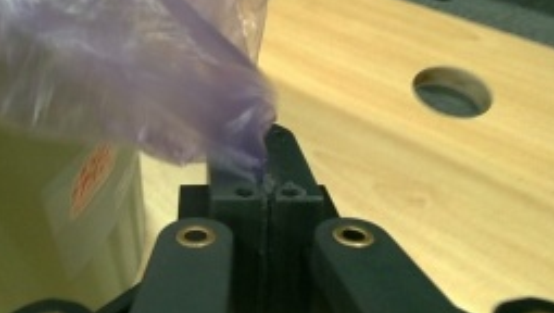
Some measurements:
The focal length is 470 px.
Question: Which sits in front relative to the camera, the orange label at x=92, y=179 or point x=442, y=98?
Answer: orange label at x=92, y=179

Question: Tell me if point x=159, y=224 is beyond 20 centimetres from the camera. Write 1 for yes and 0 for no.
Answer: 1

